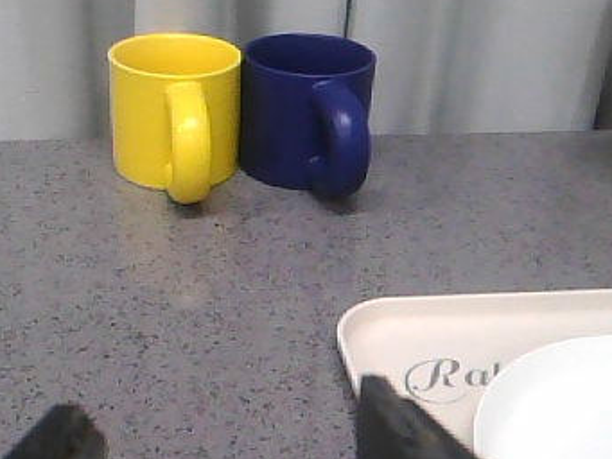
Pixel <106, 264> closer than 100 cm to the lens?
Answer: yes
I'd like the distance from the camera to pixel <236, 85>.
Answer: 58 cm
Work out how far pixel <309, 173> is from the camera's viewpoint.
Answer: 58 cm
